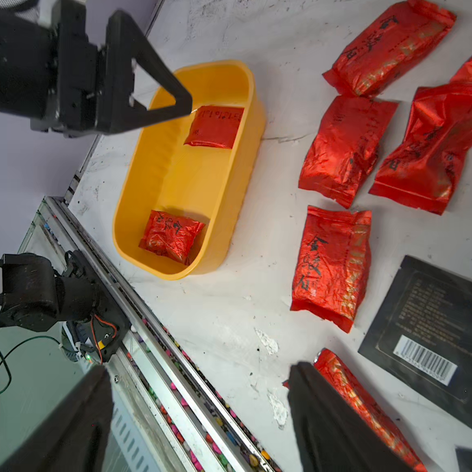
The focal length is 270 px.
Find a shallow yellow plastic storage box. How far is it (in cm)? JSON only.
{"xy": [187, 181], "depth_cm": 39.7}
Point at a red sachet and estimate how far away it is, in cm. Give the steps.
Pixel: (410, 28)
Endpoints: (370, 25), (410, 68)
Apparent size = √((410 − 370)² + (68 − 25)²) = 59 px
True size ≈ 5.7 cm
Distance from the camera = focal length × true size / apparent size = 270 × 5.7 / 59 = 26.1 cm
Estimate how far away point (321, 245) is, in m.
0.250
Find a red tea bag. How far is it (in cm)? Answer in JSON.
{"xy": [342, 154], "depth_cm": 25.5}
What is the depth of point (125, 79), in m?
0.172
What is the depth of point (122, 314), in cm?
41.3
